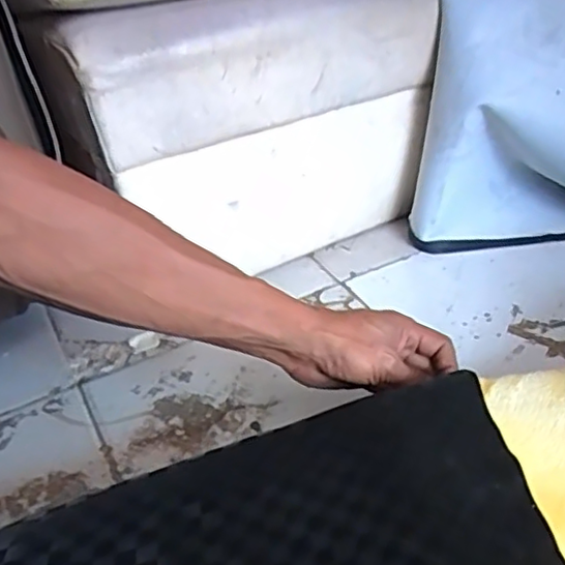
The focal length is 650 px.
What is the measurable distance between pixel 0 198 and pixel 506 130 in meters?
0.53

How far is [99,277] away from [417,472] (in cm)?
23.1

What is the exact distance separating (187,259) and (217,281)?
0.03m

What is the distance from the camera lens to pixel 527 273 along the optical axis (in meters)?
0.74

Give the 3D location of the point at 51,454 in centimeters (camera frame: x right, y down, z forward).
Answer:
(-19.6, 15.7, 63.6)

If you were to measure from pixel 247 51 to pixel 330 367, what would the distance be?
1.161 feet

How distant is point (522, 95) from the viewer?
698 mm

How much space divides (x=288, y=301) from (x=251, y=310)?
0.03m

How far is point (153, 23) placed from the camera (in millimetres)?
667

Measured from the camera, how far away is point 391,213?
865 mm

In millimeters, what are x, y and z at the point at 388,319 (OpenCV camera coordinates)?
(86, 29, 506)

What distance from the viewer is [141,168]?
70.5 cm

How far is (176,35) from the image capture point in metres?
0.67

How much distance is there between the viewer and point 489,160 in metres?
0.77

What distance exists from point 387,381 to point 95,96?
1.226 feet

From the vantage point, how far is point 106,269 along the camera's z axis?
1.458ft

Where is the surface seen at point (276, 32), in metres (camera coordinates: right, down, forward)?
(0.004, -0.243, 0.685)

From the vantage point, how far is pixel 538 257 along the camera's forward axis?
30.27 inches
